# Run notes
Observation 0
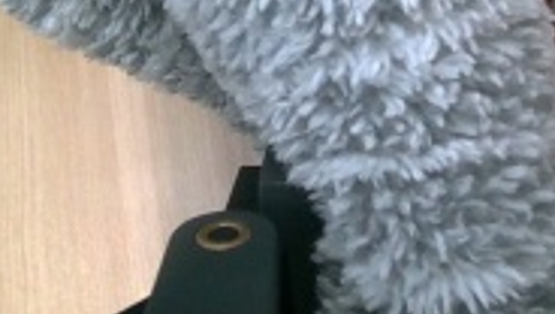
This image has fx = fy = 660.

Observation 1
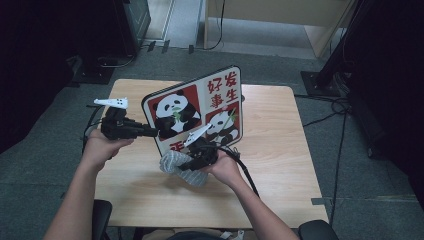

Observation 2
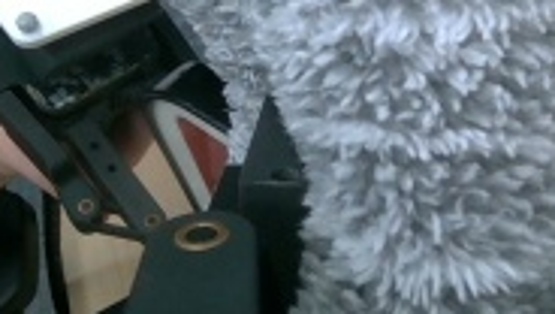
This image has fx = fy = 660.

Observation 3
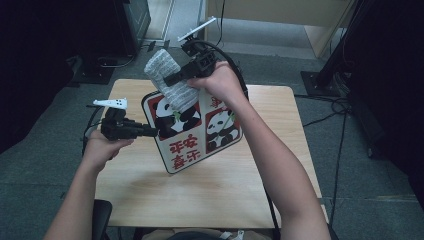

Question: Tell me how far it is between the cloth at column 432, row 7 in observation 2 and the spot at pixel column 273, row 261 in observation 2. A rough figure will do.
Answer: Approx. 0.04 m

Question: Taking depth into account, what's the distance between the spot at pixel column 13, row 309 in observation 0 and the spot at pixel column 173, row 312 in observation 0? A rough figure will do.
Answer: Approx. 0.15 m

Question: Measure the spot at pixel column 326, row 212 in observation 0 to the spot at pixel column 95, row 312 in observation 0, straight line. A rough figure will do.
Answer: Approx. 0.13 m

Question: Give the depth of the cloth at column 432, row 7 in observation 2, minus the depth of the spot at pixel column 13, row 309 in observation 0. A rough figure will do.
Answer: -0.14 m

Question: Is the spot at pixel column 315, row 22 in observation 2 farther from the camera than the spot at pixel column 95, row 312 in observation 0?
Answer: No

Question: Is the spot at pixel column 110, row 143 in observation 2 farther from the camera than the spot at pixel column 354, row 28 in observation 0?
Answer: Yes

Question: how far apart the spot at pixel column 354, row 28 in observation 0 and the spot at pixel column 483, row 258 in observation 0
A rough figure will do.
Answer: Approx. 0.03 m

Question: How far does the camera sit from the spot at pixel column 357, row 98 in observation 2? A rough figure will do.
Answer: Approx. 0.07 m

